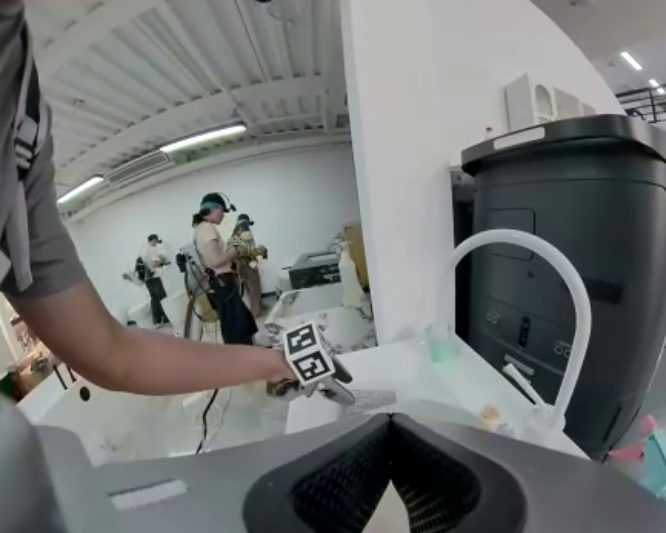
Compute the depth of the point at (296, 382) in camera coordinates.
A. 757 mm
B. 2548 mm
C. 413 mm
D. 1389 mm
C.
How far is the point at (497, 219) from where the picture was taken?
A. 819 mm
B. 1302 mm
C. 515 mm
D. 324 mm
C.
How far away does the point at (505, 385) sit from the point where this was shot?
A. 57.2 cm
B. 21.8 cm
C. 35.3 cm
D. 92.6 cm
C.
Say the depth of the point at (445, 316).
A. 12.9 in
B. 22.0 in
A.
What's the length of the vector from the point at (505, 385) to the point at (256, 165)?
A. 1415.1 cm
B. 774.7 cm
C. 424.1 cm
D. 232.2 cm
C.
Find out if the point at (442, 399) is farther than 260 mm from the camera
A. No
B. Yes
B.
